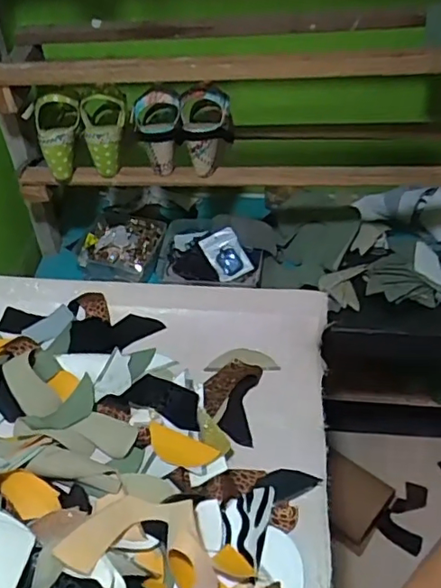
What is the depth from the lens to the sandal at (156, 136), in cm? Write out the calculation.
Edges: (156, 87), (156, 173)
True size parallel to the image plane ~ 14.8 cm
Size in the image = 173 - 87 = 86 px
Focal length ~ 560 px
Distance = focal length * true size / size in the image = 560 * 14.8 / 86 = 96.4 cm
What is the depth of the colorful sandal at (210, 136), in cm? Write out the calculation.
Edges: (200, 83), (209, 176)
True size parallel to the image plane ~ 15.7 cm
Size in the image = sqrt((209 - 200)**2 + (176 - 83)**2) = 93 px
Distance = focal length * true size / size in the image = 560 * 15.7 / 93 = 94.5 cm
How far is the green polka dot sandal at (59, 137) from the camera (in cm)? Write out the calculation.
Edges: (57, 92), (57, 180)
True size parallel to the image plane ~ 15.5 cm
Size in the image = 180 - 92 = 88 px
Distance = focal length * true size / size in the image = 560 * 15.5 / 88 = 98.6 cm
